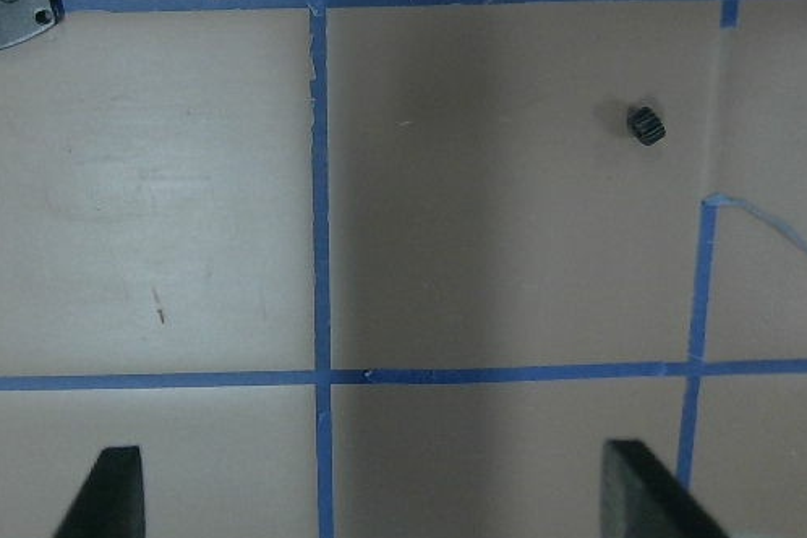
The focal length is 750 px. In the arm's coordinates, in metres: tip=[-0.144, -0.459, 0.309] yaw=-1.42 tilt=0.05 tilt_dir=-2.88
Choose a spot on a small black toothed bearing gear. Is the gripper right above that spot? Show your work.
Small black toothed bearing gear: pixel (645, 125)
Where the gripper would land: (329, 199)
Offset right in the picture ≈ 0.187 m
Offset up in the picture ≈ 0.042 m
Picture right, in the arm's axes = (cos(yaw), sin(yaw)) = (cos(-1.42), sin(-1.42)) = (0.150, -0.989)
Picture up, in the arm's axes = (-sin(yaw), cos(yaw)) = (0.989, 0.150)
Move = offset right × picture right + offset up × picture up = 0.187 × (0.150, -0.989) + 0.042 × (0.989, 0.150) = (0.070, -0.179) m
Goal = tip + move = (-0.144, -0.459) + (0.070, -0.179) = (-0.074, -0.638) m
Distance to move = √(0.070² + (-0.179)²) = 0.192 m
Lined up (within 0.02 m)? 0.192 ≥ 0.02, so no
